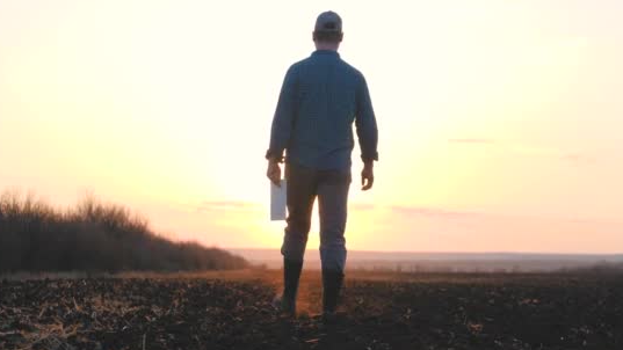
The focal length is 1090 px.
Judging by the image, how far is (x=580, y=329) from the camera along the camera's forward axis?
8.15m

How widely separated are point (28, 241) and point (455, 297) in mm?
12755

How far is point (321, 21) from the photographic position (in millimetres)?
9541

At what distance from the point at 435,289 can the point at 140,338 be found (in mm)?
7618

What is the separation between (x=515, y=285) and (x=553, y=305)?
18.3ft

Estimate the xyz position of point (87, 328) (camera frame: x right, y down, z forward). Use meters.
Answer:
(-1.55, 1.07, 7.55)

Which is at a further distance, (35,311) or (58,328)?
(35,311)

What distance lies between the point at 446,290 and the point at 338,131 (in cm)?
496

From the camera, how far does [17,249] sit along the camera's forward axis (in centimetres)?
2145

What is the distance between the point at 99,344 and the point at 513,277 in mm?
16969

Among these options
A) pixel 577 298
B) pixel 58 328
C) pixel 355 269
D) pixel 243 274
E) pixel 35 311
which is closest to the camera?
pixel 58 328

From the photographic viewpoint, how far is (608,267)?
31696 mm

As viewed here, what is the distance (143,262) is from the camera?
1103 inches

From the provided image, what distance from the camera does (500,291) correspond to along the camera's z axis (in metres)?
13.7

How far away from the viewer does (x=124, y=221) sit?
32727 millimetres

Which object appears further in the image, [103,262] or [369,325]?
[103,262]

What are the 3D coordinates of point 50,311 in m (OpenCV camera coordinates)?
(-2.09, 1.09, 8.71)

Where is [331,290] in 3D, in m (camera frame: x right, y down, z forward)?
(0.17, 0.98, 9.26)

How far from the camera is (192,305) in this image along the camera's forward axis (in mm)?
10160

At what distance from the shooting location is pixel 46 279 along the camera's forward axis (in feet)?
43.7

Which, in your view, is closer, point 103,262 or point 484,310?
point 484,310

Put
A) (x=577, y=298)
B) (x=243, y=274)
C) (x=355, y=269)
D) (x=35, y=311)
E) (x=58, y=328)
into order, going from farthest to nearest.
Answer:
(x=355, y=269)
(x=243, y=274)
(x=577, y=298)
(x=35, y=311)
(x=58, y=328)

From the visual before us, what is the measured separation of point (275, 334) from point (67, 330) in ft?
4.60
